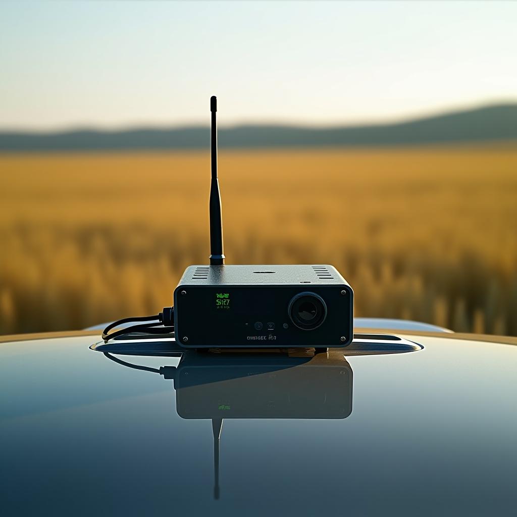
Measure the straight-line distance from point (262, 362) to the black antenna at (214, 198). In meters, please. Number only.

0.343

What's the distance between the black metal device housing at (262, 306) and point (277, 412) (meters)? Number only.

0.156

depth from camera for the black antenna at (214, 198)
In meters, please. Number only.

1.280

